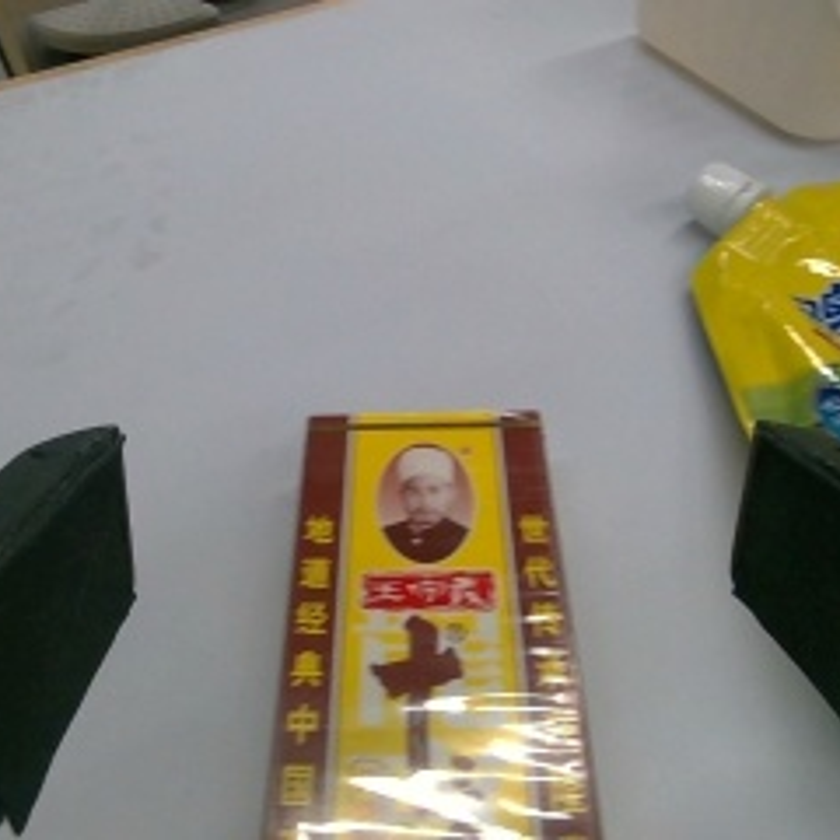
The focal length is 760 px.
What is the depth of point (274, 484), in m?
0.209
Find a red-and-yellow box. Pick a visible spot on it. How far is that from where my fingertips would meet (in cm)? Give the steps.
Where the fingertips would meet: pixel (423, 463), depth ≈ 11.2 cm
Red-and-yellow box: pixel (428, 715), depth ≈ 14.1 cm
Forward = object depth - fingertip depth = 14.1 - 11.2 = 2.9 cm
Right of the fingertips ≈ 0.4 cm
Down from the fingertips ≈ 4.9 cm
Total distance = sqrt(forward^2 + right^2 + down^2) = sqrt(2.9^2 + 0.4^2 + 4.9^2) = 5.7 cm
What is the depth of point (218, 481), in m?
0.211
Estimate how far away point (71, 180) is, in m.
0.323
